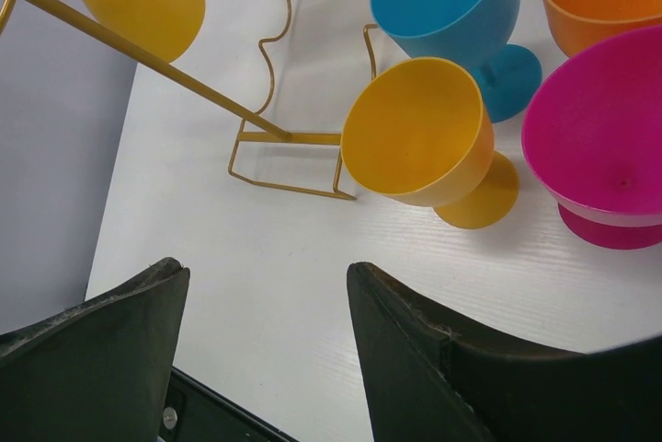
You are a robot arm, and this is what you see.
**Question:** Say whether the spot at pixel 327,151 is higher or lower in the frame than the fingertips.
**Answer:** higher

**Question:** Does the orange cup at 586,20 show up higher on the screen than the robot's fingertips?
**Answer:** yes

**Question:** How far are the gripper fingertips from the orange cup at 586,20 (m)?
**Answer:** 0.191

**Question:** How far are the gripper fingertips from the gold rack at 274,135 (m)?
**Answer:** 0.300

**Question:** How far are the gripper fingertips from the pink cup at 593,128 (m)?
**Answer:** 0.210

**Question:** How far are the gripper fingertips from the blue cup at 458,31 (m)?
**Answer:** 0.187

